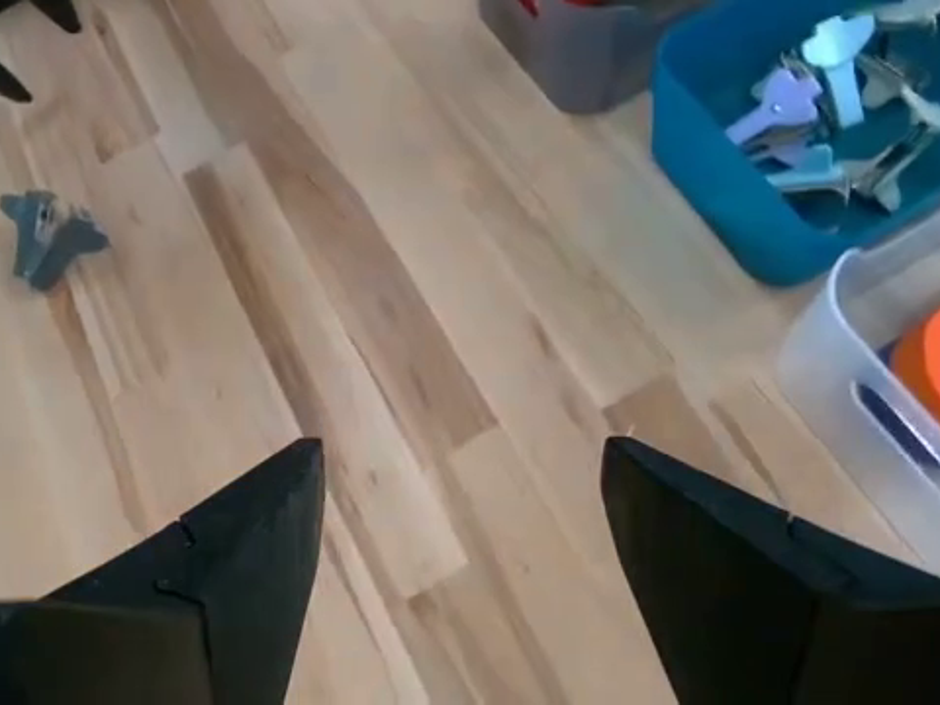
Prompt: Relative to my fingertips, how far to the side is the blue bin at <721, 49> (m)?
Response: 0.14 right

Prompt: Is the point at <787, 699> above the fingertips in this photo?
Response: no

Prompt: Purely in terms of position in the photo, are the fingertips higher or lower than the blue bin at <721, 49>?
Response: lower

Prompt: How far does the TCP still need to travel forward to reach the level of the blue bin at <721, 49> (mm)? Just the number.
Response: 243

